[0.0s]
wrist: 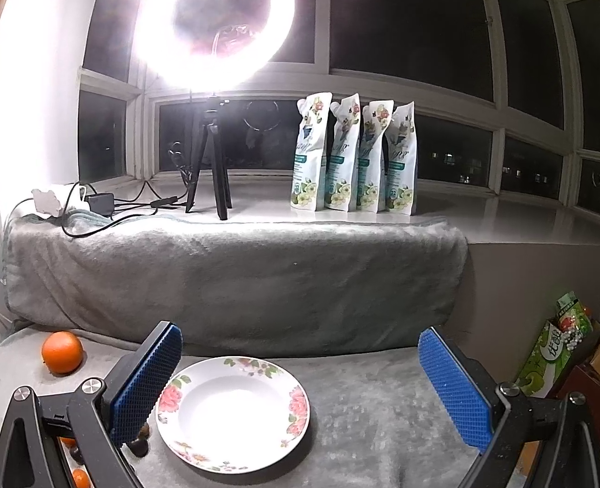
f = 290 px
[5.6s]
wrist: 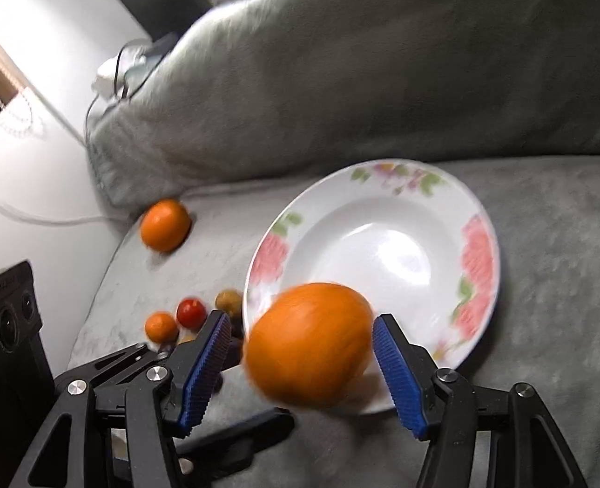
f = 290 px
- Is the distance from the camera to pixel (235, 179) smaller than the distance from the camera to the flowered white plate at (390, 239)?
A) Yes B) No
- B) No
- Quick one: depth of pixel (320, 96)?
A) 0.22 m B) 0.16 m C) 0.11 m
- A) 0.22 m
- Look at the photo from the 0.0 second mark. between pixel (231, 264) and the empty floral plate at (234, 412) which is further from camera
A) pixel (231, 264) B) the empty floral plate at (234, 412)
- A) pixel (231, 264)
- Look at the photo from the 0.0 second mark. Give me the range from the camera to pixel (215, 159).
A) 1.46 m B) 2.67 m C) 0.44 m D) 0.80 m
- C) 0.44 m
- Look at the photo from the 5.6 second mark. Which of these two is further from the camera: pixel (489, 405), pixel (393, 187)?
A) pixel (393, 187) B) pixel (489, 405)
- A) pixel (393, 187)
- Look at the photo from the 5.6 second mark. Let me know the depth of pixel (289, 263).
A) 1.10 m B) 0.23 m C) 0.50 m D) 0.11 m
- B) 0.23 m
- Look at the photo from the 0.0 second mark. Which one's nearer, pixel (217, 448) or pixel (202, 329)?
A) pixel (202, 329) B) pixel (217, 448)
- B) pixel (217, 448)
